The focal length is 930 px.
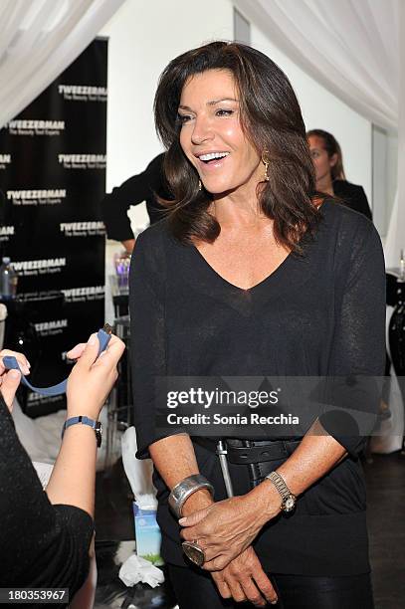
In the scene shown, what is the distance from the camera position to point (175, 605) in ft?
8.20

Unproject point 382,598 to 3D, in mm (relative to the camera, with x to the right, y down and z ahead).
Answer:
(587, 959, 3047)

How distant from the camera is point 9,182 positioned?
532 cm

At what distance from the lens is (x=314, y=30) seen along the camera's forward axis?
16.2ft

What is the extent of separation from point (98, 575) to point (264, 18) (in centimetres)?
319

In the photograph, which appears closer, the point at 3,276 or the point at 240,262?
the point at 240,262

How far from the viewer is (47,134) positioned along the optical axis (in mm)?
5508

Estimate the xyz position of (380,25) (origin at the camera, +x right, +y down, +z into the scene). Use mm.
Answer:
(929, -1456, 4875)

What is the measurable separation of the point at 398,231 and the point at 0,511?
13.8 ft

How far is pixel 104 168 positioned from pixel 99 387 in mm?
4625

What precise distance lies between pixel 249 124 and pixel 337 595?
2.84 ft

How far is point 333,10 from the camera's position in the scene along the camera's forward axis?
4812mm

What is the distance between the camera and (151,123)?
6141 mm

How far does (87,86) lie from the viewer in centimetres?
571

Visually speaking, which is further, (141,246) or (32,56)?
(32,56)

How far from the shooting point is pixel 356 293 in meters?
1.68

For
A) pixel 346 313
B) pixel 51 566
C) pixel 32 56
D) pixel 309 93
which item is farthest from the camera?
pixel 309 93

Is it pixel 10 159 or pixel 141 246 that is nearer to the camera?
pixel 141 246

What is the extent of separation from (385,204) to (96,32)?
260 centimetres

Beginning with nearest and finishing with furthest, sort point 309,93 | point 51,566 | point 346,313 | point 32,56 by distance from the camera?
point 51,566, point 346,313, point 32,56, point 309,93

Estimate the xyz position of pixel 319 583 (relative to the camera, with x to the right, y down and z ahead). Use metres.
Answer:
(0.21, 0.49, 1.63)

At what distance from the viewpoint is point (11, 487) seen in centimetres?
106

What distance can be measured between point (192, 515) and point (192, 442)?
151mm
